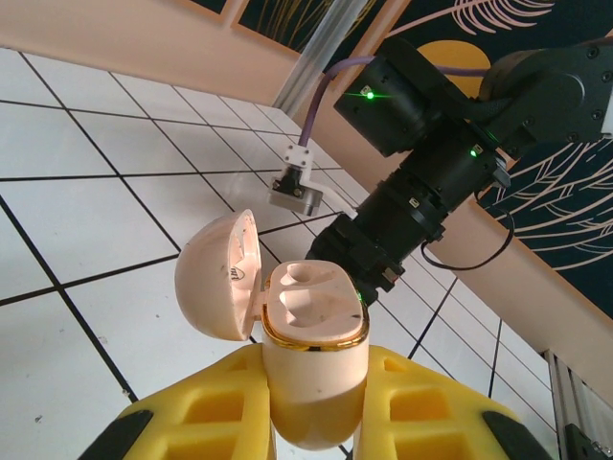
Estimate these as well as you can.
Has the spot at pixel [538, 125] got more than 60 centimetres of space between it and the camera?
No.
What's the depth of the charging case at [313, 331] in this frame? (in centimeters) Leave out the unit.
7.1
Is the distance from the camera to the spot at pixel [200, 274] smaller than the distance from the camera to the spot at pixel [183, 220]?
Yes.
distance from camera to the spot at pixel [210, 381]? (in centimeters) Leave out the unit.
7.2
